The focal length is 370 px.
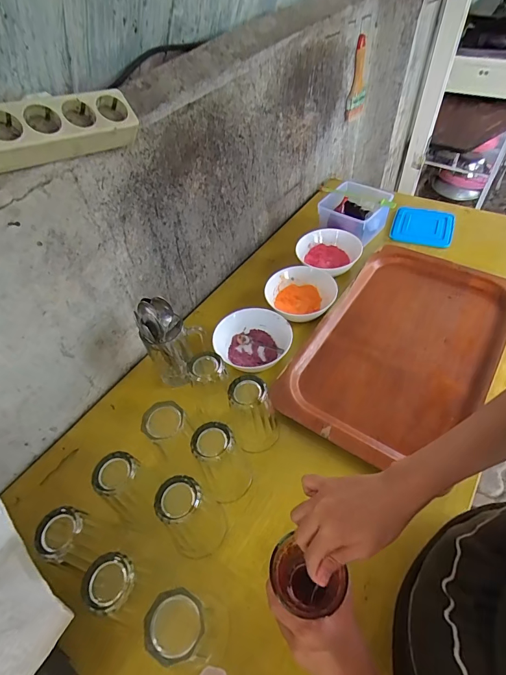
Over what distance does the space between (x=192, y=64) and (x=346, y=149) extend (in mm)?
741

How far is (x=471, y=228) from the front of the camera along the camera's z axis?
2.949ft

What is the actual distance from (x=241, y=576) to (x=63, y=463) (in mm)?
340

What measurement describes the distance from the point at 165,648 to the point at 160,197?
1.989ft

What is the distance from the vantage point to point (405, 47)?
966mm

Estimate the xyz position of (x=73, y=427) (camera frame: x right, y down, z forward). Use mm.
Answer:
(-320, 161, 661)

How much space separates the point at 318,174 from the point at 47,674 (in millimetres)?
1155

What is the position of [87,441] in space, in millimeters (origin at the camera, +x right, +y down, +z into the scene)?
(-286, 179, 640)

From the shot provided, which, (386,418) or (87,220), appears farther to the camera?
(386,418)

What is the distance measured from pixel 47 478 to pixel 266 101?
31.76 inches

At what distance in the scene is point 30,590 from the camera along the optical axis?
39.5 centimetres

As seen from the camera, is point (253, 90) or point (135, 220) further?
point (253, 90)

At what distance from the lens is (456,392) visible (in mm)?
625

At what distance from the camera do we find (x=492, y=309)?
2.380 feet

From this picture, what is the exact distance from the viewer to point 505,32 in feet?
4.294

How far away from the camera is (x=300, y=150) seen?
950 millimetres

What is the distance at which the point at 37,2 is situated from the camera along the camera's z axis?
43.2 centimetres

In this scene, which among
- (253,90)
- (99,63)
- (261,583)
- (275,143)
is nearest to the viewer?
(261,583)

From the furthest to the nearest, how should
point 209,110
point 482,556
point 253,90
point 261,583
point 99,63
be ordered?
point 253,90
point 209,110
point 99,63
point 261,583
point 482,556

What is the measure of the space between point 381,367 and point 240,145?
516 millimetres

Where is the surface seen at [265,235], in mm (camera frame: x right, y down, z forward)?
(33, -268, 972)

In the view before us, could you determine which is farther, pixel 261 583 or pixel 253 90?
pixel 253 90

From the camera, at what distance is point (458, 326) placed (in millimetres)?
714
